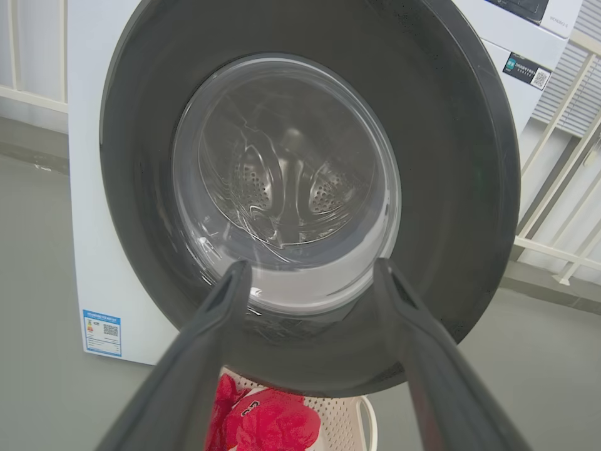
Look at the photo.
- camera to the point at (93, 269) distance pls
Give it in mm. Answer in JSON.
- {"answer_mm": 493}
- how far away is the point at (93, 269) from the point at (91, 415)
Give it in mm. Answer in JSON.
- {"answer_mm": 254}
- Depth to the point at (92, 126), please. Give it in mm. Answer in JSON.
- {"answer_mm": 390}
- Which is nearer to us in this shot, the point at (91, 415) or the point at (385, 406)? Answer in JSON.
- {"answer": "point at (91, 415)"}
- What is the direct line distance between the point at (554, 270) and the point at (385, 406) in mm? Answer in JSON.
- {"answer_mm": 1381}
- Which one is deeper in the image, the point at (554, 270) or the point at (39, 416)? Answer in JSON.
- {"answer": "point at (554, 270)"}
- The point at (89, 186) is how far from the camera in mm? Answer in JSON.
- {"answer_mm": 428}
